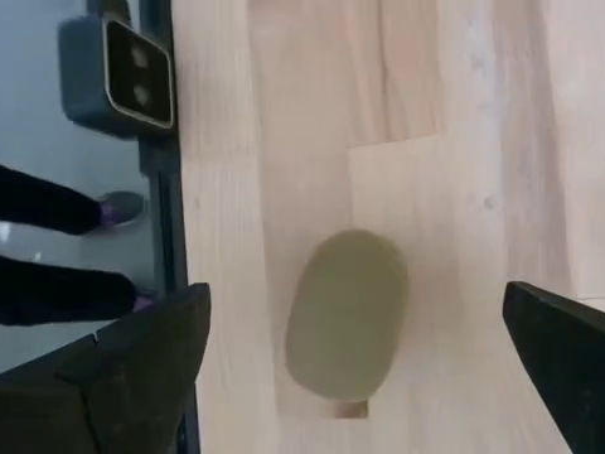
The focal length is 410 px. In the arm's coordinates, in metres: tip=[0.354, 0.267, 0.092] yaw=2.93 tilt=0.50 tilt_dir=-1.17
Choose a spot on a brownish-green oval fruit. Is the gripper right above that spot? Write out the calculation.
Brownish-green oval fruit: at (347, 315)
Spot straight below the gripper: (382, 283)
Gap right in the image ≈ -0.014 m
Gap up in the image ≈ -0.013 m
Image right, in the arm's axes = (cos(yaw), sin(yaw)) = (cos(2.93), sin(2.93)) = (-0.978, 0.210)
Image up, in the arm's axes = (-sin(yaw), cos(yaw)) = (-0.210, -0.978)
Move = gap right × image right + gap up × image up = -0.014 × (-0.978, 0.210) + (-0.013) × (-0.210, -0.978) = (0.016, 0.010) m
Target = tip + move = (0.354, 0.267) + (0.016, 0.010) = (0.370, 0.277) m
Distance to move = √(0.016² + 0.010²) = 0.019 m
Lined up (within 0.02 m)? 0.019 < 0.02, so yes
